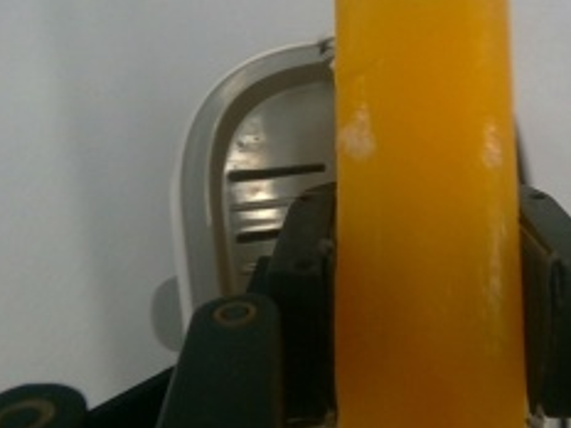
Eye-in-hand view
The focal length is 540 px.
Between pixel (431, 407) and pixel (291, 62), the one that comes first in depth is pixel (431, 407).
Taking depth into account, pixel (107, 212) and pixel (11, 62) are 0.061 metres apart.
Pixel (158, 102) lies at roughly 0.186 metres from the camera.
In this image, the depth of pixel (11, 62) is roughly 0.194 metres.
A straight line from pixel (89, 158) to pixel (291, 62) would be 0.093 metres long.
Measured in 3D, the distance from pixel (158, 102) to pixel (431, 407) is 0.145 metres.
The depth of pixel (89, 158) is 0.188 metres.
